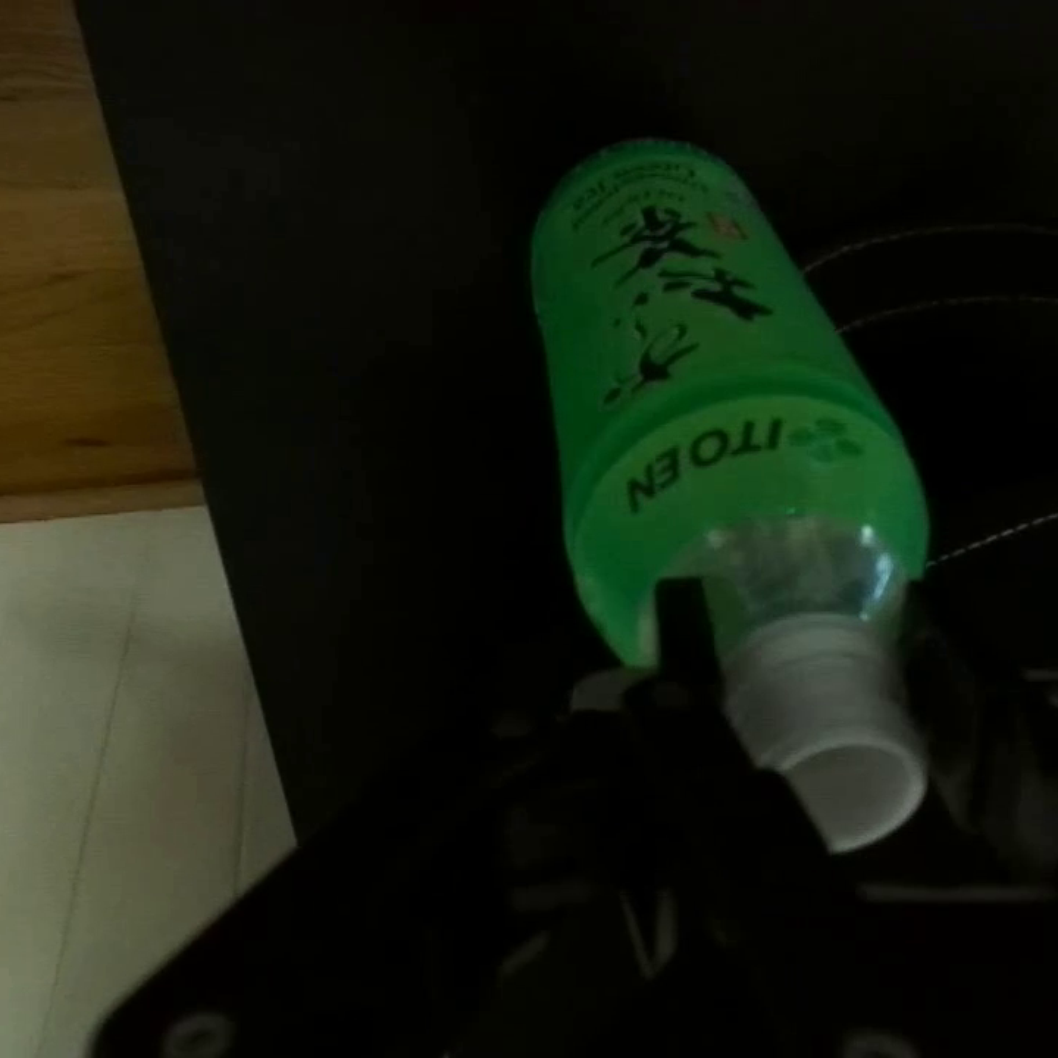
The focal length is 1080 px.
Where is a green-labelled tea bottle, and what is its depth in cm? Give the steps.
Position in the image: (744, 487)
Endpoints: (579, 593), (883, 408)
Size in pixels = sqrt((883 - 579)^2 + (593 - 408)^2) = 356 px
Real size ≈ 6.1 cm
Depth = focal length * real size / size in pixels = 1080 * 6.1 / 356 = 18.5 cm
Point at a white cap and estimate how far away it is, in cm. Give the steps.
Position in the image: (814, 688)
Endpoints: (785, 619), (866, 844)
Size in pixels = sqrt((866 - 785)^2 + (844 - 619)^2) = 239 px
Real size ≈ 3.4 cm
Depth = focal length * real size / size in pixels = 1080 * 3.4 / 239 = 15.4 cm
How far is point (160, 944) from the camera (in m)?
0.548
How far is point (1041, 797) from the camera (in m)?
0.108
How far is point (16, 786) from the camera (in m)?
0.622
